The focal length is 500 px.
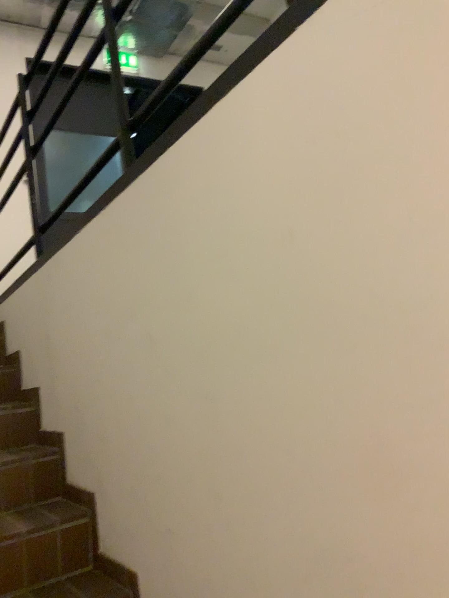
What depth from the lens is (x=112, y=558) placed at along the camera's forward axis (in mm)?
1569

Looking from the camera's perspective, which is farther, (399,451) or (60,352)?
(60,352)

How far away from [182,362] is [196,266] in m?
0.24

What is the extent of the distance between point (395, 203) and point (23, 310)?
6.98 feet

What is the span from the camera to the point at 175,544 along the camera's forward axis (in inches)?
49.1

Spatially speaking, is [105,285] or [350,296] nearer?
[350,296]

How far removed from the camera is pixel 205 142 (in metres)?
1.09

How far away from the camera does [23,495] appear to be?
71.2 inches

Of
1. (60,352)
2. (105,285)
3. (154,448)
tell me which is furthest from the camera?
(60,352)

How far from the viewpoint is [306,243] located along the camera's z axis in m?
0.84

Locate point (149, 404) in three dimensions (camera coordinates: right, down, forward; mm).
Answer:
(-199, 301, 1346)

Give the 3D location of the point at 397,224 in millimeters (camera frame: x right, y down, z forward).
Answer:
(243, -96, 698)

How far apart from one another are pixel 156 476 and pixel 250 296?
0.63 m

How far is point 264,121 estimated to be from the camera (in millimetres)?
929

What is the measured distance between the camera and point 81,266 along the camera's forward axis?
176cm

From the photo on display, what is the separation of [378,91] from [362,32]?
4.2 inches

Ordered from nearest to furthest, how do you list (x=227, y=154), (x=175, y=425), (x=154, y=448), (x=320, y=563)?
(x=320, y=563)
(x=227, y=154)
(x=175, y=425)
(x=154, y=448)

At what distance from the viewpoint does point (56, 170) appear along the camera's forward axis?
4.48 meters

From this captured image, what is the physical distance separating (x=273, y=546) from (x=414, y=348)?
51 cm

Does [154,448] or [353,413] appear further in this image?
[154,448]

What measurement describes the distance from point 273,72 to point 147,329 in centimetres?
73

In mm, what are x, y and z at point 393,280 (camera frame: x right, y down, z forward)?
(240, -17, 707)

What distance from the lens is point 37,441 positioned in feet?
6.68
